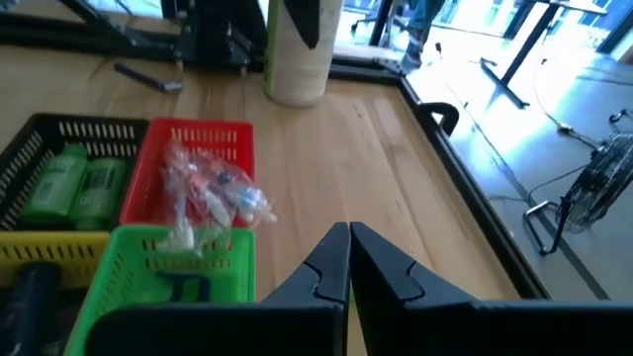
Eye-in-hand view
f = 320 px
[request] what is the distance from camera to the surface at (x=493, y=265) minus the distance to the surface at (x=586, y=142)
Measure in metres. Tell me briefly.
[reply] Approximately -2.15 m.
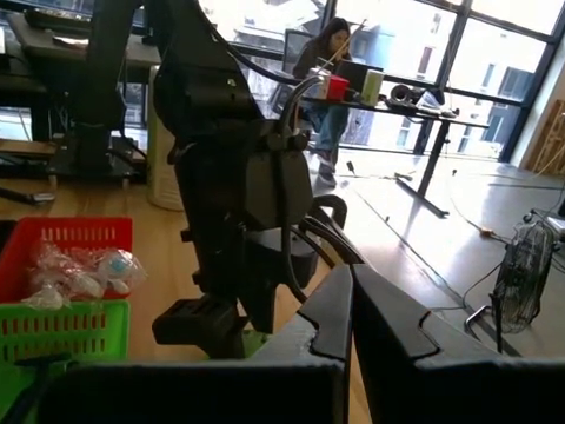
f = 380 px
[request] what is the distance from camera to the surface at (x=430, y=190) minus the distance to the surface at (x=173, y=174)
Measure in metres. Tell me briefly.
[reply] Approximately 3.00 m.
